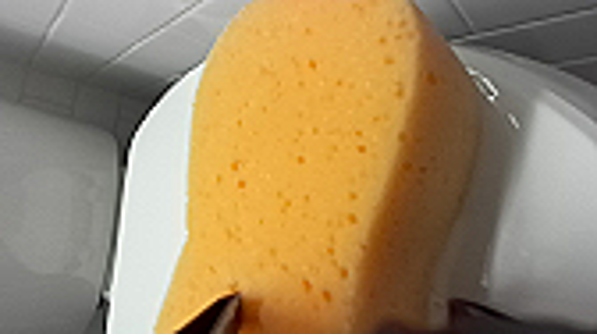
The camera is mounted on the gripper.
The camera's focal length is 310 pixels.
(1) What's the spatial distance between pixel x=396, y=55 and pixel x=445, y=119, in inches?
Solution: I get 1.0 inches.
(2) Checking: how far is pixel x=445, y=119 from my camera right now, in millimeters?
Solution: That's 95 millimeters.
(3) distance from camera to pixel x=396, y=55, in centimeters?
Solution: Depth: 8.6 centimeters.
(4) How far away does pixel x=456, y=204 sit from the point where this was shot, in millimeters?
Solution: That's 115 millimeters.
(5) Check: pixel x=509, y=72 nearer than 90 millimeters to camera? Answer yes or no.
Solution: no
